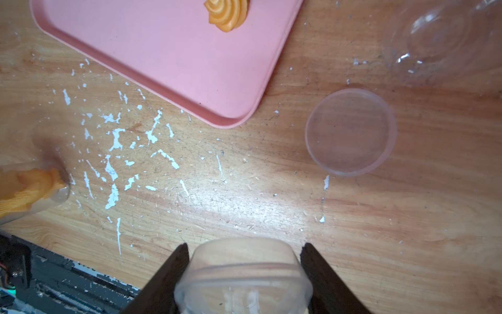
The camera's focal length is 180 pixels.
sideways move to the smaller lid at pixel (x=351, y=130) (cm; positive means right)	9
L/R offset from the fingertips to the tray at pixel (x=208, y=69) (cm; positive means right)	-4
the smaller lid at pixel (x=351, y=130) depth along approach from fingertips (cm)	7
